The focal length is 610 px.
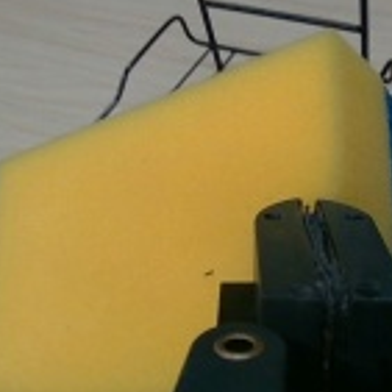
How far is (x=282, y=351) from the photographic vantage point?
6.9 cm

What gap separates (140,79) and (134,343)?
33.7 cm

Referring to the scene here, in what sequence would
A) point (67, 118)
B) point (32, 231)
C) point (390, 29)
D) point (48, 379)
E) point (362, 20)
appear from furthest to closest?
point (67, 118)
point (390, 29)
point (362, 20)
point (32, 231)
point (48, 379)

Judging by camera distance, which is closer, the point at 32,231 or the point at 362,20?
the point at 32,231

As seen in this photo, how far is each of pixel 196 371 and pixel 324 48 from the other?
95 mm

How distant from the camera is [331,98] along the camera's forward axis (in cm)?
13.0

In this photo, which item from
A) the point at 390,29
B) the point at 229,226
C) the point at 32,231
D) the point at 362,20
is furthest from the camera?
the point at 390,29

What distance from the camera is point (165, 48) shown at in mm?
470

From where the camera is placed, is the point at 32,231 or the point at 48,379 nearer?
the point at 48,379

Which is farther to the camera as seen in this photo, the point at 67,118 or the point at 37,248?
the point at 67,118

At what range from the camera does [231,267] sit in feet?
0.412

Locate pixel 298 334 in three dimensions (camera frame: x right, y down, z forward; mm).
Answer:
(13, 18, 77)

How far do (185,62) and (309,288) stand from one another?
1.283 feet

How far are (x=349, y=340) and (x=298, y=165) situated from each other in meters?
0.057

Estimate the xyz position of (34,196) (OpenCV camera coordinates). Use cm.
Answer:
(-4.8, 0.0, 18.6)

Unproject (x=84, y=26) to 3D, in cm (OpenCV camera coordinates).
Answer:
(-9.2, -14.2, 52.2)

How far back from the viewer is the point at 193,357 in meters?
0.070

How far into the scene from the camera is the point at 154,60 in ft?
1.523

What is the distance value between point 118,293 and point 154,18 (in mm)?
390

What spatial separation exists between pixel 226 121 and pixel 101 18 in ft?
1.334

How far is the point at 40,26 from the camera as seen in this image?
54.1 centimetres

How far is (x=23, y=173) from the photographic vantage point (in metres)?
0.192

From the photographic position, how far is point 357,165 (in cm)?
12.9
